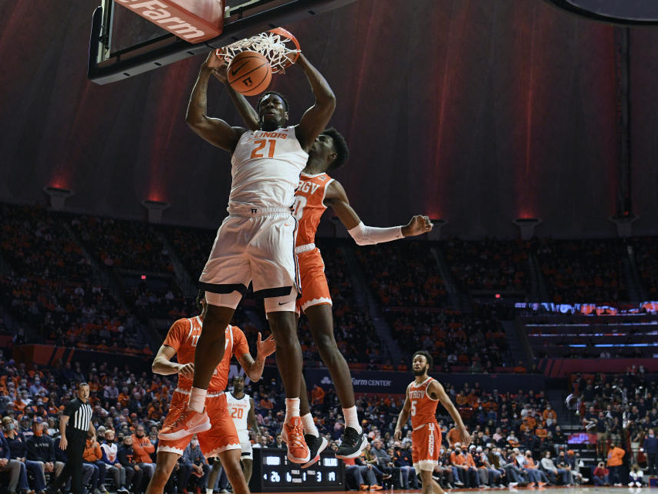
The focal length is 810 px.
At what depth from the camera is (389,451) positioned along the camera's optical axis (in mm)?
21020

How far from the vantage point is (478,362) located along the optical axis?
104ft

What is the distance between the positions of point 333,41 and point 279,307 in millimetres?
26178

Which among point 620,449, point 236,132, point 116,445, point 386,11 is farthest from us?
point 386,11

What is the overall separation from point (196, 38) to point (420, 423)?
7.03 meters

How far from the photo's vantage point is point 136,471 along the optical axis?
15441 mm

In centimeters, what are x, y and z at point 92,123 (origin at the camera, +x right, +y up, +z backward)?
(-934, 487, -3228)

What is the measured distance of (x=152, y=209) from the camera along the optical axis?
36.2 meters

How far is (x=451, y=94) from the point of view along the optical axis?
33033 mm

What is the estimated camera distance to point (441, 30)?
30594 mm

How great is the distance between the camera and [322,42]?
30229 millimetres

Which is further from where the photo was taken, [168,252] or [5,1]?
[168,252]

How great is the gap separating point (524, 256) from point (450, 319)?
569 cm

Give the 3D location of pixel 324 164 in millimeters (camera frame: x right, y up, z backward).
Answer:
(-38, 683, -6744)

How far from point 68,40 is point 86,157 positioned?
5829 mm

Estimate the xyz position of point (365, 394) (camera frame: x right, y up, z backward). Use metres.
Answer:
(1.33, -5.38, -29.70)

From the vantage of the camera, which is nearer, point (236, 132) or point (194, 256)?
point (236, 132)

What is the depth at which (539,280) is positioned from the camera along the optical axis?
37.4 m

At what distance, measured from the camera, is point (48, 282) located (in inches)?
1167

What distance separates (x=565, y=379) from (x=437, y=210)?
33.1 feet

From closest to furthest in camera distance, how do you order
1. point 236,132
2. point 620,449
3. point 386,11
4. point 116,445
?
1. point 236,132
2. point 116,445
3. point 620,449
4. point 386,11

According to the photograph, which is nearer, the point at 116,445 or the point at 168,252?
the point at 116,445

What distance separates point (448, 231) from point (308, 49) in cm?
1304
